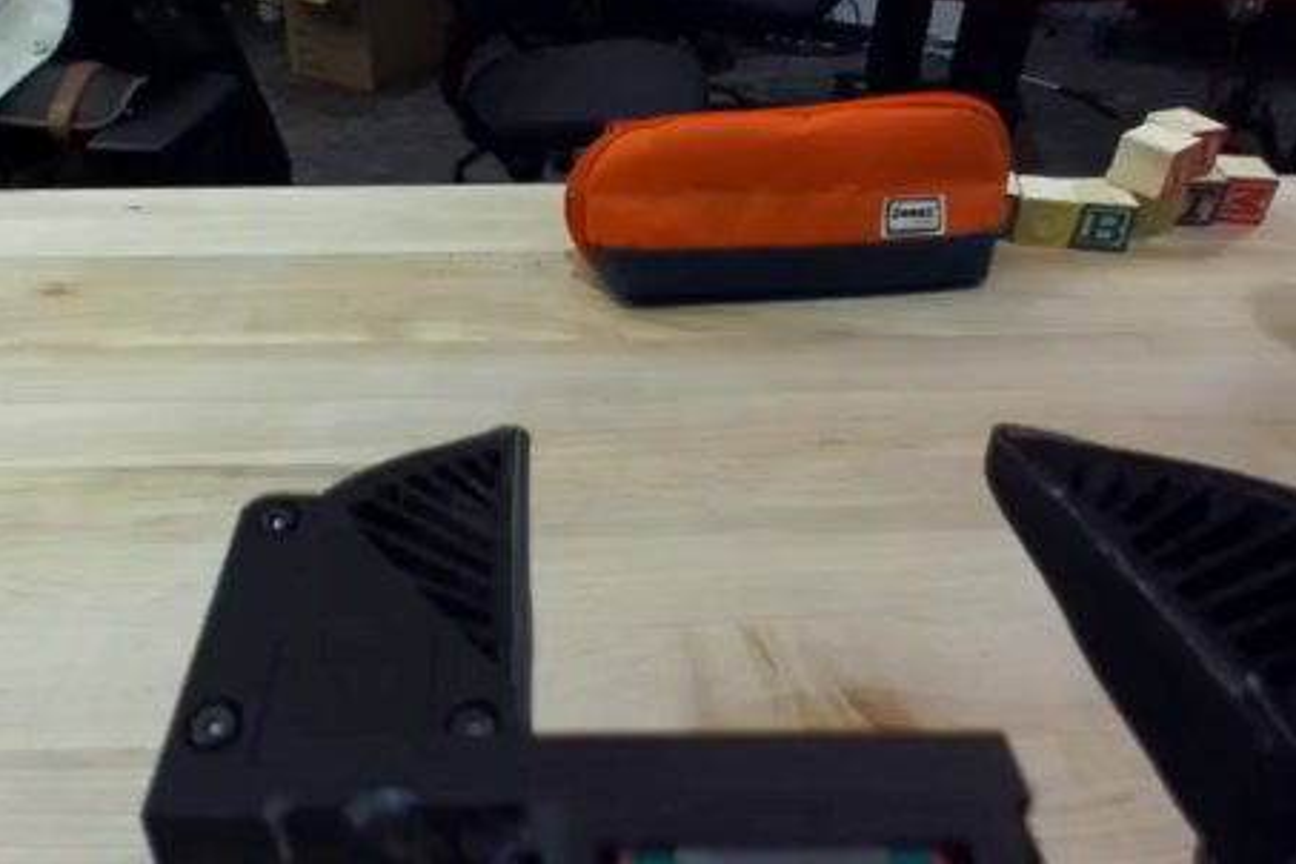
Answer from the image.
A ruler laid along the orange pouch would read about 9 inches.
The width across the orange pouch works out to 4 inches.
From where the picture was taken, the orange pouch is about 21 inches away.
